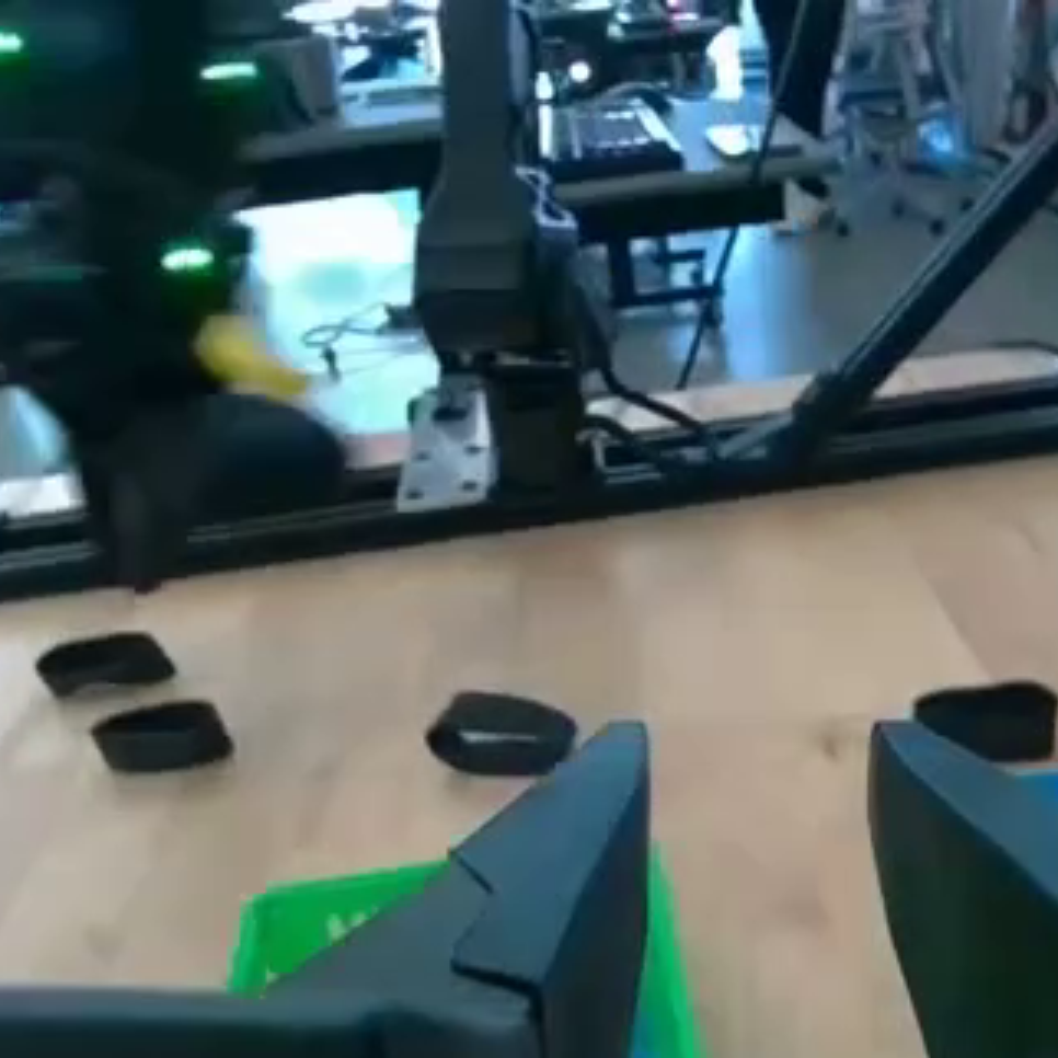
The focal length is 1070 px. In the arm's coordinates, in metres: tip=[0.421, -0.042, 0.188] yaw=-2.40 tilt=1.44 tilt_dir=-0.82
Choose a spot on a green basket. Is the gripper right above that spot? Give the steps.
Green basket: at (307, 915)
Where the gripper would land: below the picture
Offset right in the picture ≈ -0.121 m
Offset up in the picture ≈ 0.127 m
Picture right, in the arm's axes = (cos(yaw), sin(yaw)) = (cos(-2.40), sin(-2.40)) = (-0.737, -0.675)
Picture up, in the arm's axes = (-sin(yaw), cos(yaw)) = (0.675, -0.737)
Move = offset right × picture right + offset up × picture up = -0.121 × (-0.737, -0.675) + 0.127 × (0.675, -0.737) = (0.175, -0.012) m
Goal = tip + move = (0.421, -0.042) + (0.175, -0.012) = (0.596, -0.054) m
Distance to move = √(0.175² + (-0.012)²) = 0.175 m
Lined up (within 0.02 m)? 0.175 ≥ 0.02, so no
